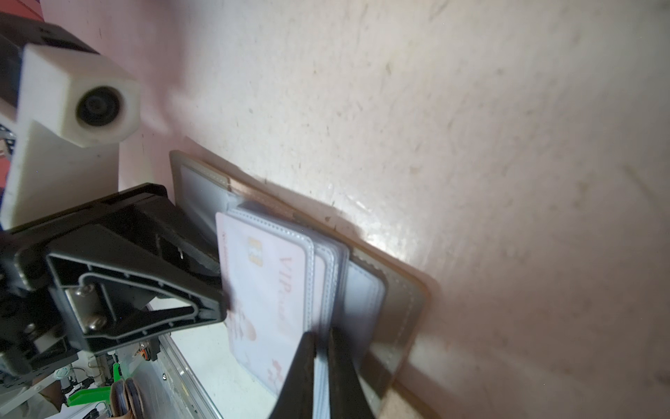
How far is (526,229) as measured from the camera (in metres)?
0.055

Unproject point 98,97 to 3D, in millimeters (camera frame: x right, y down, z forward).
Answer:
(-101, -48, 106)

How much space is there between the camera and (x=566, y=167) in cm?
4.8

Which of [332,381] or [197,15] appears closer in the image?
[332,381]

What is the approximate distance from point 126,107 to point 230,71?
0.190ft

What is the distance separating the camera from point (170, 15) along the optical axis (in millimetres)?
127

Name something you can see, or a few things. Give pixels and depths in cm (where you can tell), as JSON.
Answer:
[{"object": "grey card holder", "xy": [402, 308], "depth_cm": 7.7}, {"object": "top clear sleeve", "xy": [279, 279]}]

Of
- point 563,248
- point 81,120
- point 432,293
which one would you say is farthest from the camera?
point 81,120

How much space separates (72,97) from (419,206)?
13.9 centimetres

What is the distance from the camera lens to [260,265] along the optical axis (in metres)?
0.102

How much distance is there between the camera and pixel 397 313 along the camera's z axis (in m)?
0.079

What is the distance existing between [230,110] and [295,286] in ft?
0.267

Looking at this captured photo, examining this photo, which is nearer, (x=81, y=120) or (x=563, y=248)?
(x=563, y=248)

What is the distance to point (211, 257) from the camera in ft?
0.437

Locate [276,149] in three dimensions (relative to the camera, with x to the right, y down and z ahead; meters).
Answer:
(-0.019, -0.023, 0.098)

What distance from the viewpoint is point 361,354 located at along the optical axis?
0.088 m

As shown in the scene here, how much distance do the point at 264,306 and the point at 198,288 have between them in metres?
0.037

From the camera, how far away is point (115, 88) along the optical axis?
10.7 centimetres
